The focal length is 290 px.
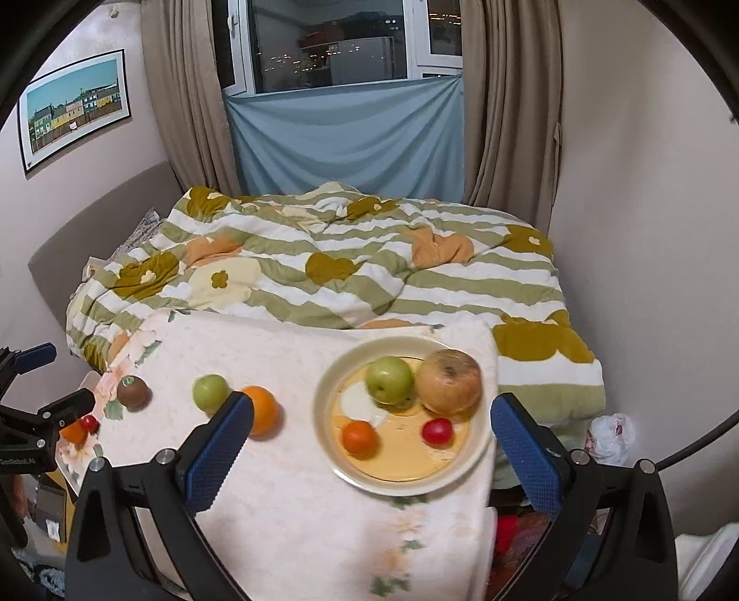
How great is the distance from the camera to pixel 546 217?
1085 mm

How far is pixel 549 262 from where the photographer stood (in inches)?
31.06

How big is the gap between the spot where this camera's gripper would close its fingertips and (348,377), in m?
0.22

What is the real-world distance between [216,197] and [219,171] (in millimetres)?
470

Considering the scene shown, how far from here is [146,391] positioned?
0.33 metres

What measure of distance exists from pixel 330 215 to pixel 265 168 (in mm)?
755

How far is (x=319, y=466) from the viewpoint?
0.27 meters

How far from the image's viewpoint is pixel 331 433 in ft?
0.96

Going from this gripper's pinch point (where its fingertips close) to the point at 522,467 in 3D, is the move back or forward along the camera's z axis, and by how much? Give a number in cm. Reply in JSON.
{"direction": "back", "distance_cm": 5.3}

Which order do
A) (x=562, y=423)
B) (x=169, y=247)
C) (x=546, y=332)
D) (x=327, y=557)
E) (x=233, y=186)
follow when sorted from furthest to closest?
(x=233, y=186) → (x=169, y=247) → (x=546, y=332) → (x=562, y=423) → (x=327, y=557)

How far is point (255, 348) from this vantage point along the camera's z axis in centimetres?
40.3

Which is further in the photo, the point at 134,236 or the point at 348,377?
the point at 134,236

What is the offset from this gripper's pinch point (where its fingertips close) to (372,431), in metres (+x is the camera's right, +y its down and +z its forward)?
(0.000, 0.079, 0.138)

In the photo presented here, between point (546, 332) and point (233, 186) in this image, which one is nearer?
point (546, 332)

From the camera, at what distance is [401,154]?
1.31m

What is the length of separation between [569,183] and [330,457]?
1.23m

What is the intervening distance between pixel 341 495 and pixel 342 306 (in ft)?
1.48

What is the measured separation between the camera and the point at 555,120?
797 millimetres

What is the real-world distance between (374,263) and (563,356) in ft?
1.74

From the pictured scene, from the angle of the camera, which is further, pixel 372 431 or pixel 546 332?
pixel 546 332

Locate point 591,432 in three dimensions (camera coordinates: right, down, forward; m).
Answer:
(0.538, 0.285, 0.488)

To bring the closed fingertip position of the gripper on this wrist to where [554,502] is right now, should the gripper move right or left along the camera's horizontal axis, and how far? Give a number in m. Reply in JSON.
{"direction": "right", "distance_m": 0.051}

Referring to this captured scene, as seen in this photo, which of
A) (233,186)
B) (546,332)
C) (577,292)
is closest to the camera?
(546,332)

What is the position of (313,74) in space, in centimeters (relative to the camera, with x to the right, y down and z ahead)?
(-30.4, -128.0, 107.7)

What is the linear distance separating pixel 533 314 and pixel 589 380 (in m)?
0.28

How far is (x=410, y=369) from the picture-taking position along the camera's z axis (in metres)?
0.30

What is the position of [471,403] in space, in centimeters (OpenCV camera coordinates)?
(10.5, 9.1, 27.2)
